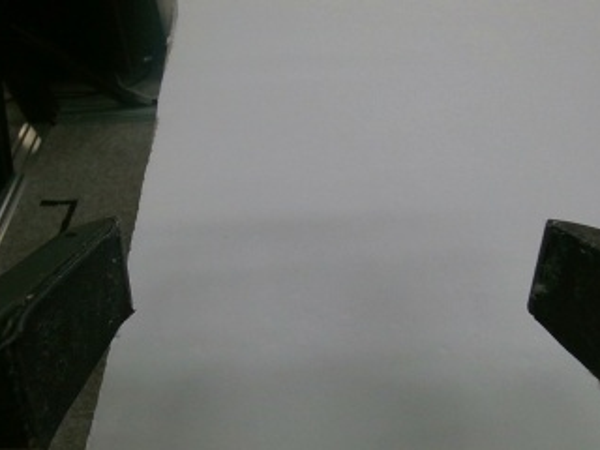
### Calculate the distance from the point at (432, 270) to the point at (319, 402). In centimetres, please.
7.2 centimetres

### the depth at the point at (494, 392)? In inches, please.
5.5 inches

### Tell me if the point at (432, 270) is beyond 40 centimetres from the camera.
nope

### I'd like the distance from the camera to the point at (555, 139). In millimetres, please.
219 millimetres

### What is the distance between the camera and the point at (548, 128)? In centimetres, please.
22.5 centimetres

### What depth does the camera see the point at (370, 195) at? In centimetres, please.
19.6 centimetres

